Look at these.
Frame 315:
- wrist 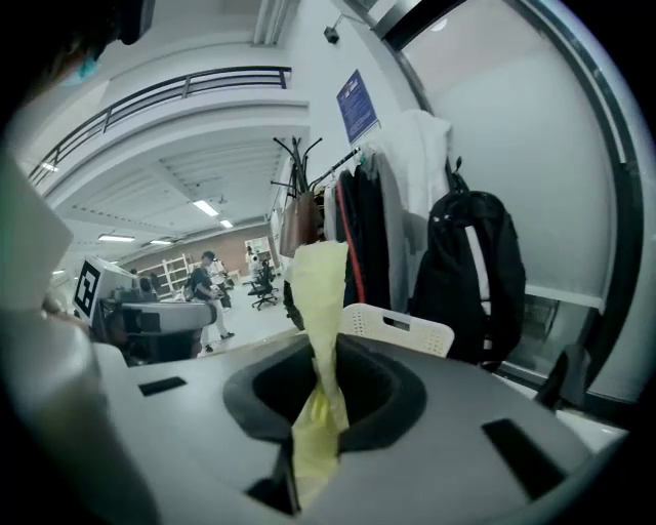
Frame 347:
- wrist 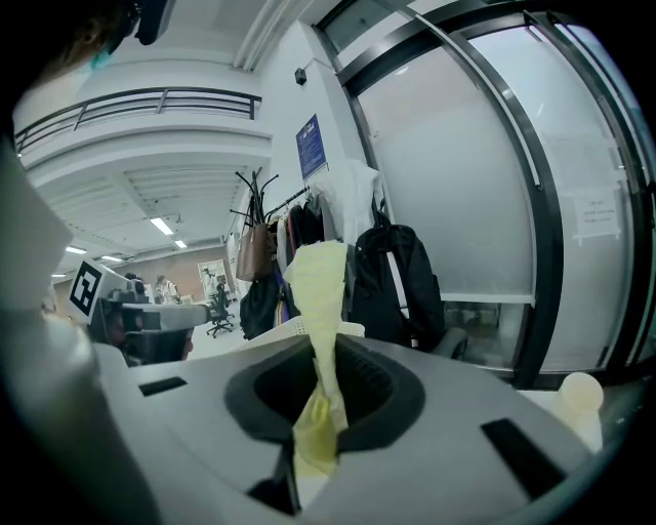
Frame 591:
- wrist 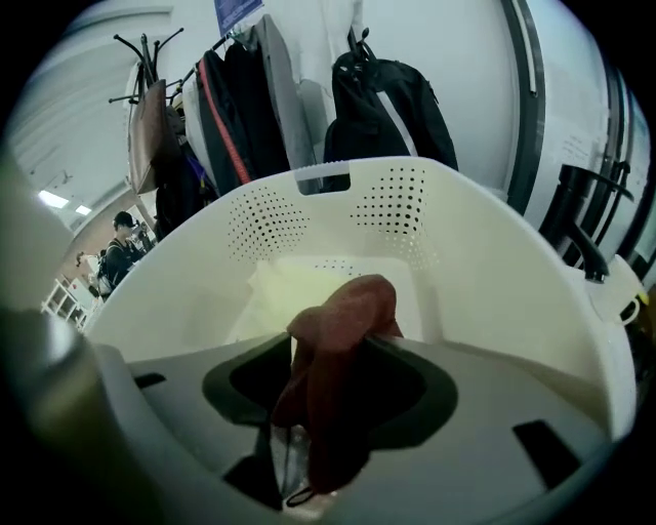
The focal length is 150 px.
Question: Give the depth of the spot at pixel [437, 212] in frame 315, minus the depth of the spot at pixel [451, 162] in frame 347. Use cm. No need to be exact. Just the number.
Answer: -31

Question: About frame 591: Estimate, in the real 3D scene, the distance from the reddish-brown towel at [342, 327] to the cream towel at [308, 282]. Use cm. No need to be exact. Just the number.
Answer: 14

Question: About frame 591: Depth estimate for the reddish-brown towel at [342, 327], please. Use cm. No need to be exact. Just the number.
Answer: 9

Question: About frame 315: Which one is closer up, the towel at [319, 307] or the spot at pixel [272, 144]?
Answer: towel at [319, 307]

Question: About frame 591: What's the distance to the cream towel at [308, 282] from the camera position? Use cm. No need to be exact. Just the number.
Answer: 22

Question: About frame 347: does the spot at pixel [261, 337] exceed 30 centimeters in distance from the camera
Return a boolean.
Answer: True

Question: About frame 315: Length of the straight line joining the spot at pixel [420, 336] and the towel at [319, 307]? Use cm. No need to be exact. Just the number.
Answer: 28

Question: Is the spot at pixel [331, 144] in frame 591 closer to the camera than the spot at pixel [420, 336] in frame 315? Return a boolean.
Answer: False

